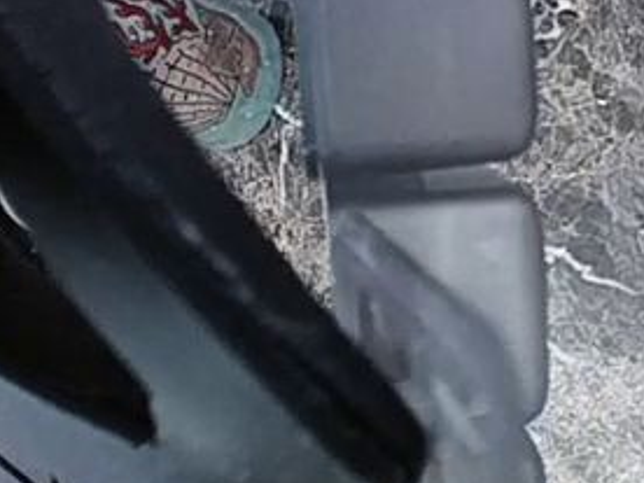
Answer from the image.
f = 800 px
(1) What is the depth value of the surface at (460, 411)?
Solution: 0.077 m
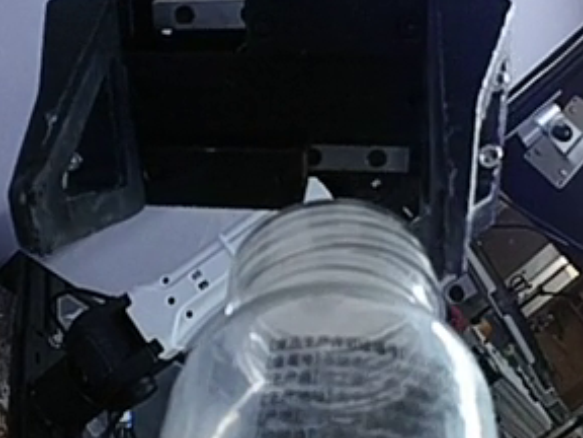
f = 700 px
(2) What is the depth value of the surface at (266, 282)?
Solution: 0.110 m
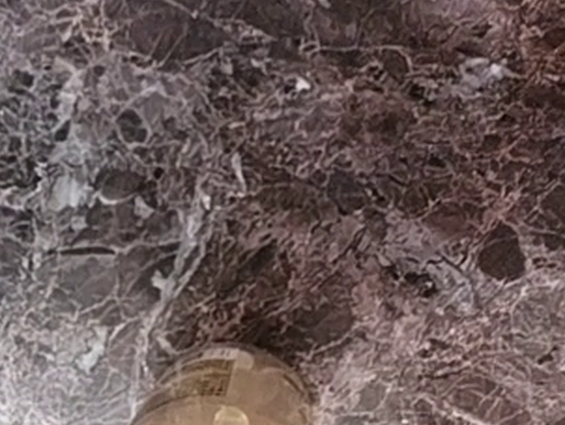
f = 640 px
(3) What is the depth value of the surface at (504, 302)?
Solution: 0.191 m
